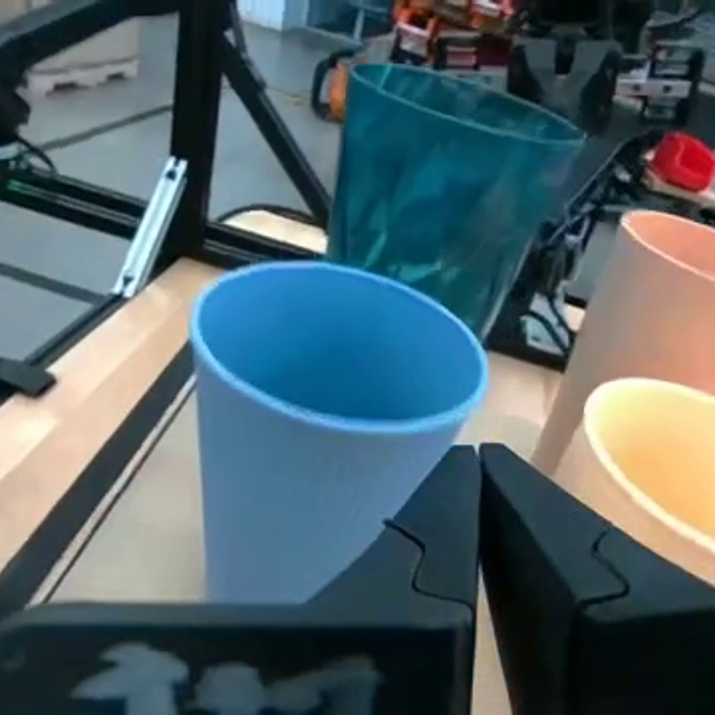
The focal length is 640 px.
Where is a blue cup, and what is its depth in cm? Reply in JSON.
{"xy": [340, 366], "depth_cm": 21.0}
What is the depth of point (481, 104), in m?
0.257
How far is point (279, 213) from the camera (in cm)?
84.8
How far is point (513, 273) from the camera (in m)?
0.245
